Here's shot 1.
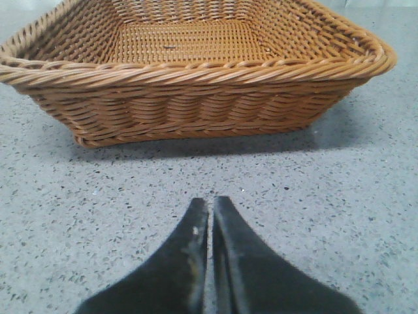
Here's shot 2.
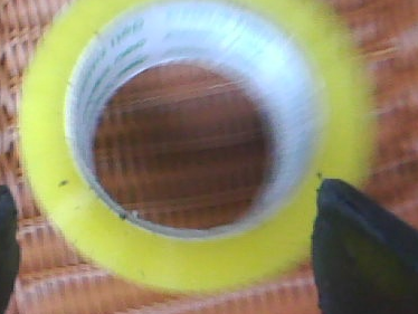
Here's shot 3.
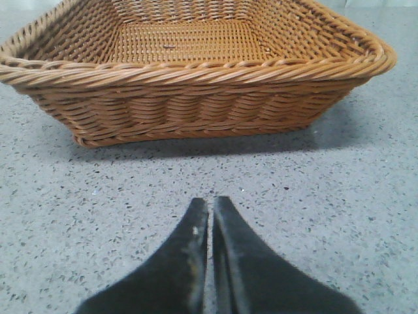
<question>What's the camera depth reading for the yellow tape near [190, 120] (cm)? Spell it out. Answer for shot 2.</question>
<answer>twenty-five centimetres</answer>
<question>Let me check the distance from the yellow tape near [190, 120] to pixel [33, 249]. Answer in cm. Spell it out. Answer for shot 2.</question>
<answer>nine centimetres</answer>
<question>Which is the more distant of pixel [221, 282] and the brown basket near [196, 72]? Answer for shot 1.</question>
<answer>the brown basket near [196, 72]</answer>
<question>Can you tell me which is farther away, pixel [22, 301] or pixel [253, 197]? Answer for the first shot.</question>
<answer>pixel [253, 197]</answer>
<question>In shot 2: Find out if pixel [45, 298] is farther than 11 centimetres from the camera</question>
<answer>yes</answer>
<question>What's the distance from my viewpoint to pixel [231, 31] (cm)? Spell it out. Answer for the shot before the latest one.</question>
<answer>twenty centimetres</answer>
